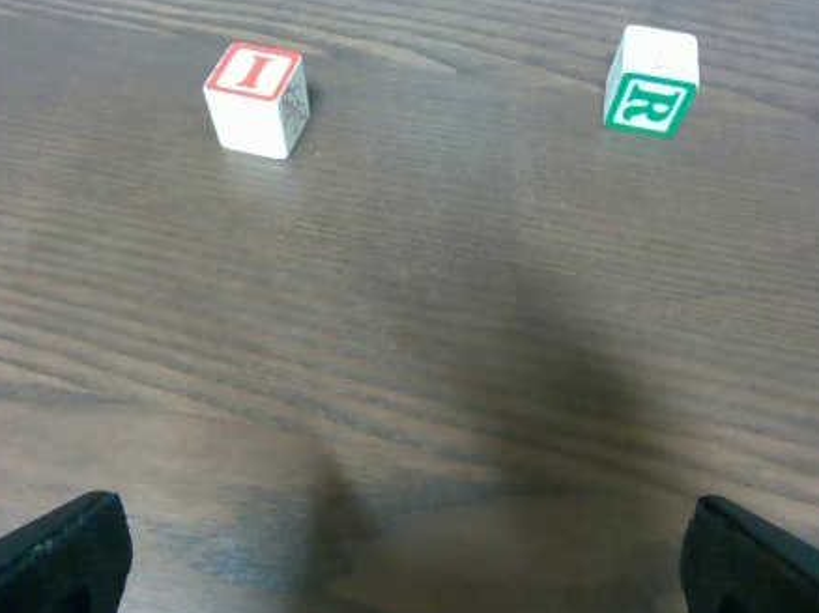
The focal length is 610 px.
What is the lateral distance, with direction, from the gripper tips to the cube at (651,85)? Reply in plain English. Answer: Lining my fingers up with the cube at (651,85) takes a sideways move of 10.0 centimeters right.
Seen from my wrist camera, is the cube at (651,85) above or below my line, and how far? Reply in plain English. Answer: The up/down move of the end effector in its own frame that lines it up with the cube at (651,85) is 4.8 centimeters up.
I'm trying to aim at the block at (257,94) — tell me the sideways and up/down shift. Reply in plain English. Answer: The lateral and vertical move bringing the gripper in line with the block at (257,94) is 5.4 centimeters left and 4.6 centimeters up.
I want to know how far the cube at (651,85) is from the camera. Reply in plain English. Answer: From the viewpoint of this photo, the cube at (651,85) is 24.1 centimeters away.
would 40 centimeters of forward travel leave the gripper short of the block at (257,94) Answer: No
